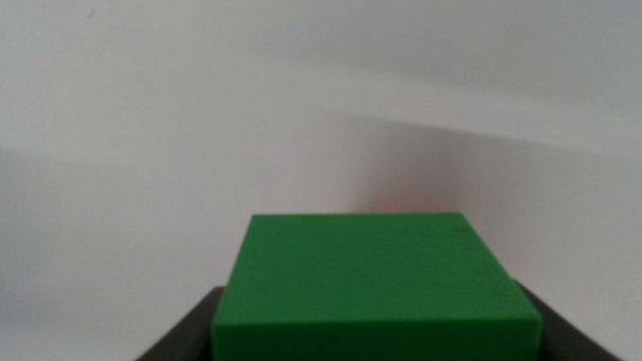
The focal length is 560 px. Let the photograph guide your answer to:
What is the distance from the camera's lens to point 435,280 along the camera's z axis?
0.349 ft

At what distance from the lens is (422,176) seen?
0.22 metres

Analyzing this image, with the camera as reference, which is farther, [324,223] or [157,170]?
[157,170]

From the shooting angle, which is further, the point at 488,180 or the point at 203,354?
the point at 488,180

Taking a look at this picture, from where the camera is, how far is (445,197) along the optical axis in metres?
0.22

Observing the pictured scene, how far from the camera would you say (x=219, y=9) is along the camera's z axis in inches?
8.53

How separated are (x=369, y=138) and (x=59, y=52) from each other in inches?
4.80

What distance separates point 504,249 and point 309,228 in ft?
0.36

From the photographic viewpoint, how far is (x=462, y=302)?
0.10m

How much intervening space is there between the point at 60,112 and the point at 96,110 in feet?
0.04

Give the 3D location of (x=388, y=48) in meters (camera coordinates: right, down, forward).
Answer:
(0.026, -0.051, 0.218)

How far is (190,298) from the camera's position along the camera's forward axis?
8.68 inches

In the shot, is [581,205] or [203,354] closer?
[203,354]

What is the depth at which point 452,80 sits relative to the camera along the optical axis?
0.22 metres

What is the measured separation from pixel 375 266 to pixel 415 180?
0.11 m

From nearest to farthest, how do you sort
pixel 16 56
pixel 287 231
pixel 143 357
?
pixel 143 357 → pixel 287 231 → pixel 16 56

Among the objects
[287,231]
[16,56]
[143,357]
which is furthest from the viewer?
[16,56]

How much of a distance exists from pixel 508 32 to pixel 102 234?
0.578 feet

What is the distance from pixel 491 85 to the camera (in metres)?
0.22

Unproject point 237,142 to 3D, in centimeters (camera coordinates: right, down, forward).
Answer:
(-3.3, -1.5, 21.8)

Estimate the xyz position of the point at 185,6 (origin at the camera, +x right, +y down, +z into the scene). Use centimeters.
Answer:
(-5.2, -6.6, 21.6)

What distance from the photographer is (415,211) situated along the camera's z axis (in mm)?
220

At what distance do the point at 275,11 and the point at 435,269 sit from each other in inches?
5.50
